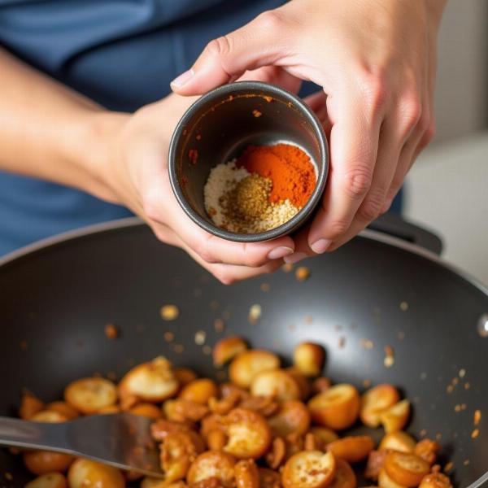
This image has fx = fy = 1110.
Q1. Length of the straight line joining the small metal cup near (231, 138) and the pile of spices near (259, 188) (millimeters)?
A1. That's roughly 31 mm.

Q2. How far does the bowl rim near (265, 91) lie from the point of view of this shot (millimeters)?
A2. Its depth is about 479 mm.

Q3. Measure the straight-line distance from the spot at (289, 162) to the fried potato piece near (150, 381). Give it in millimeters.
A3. Close to 179 mm.

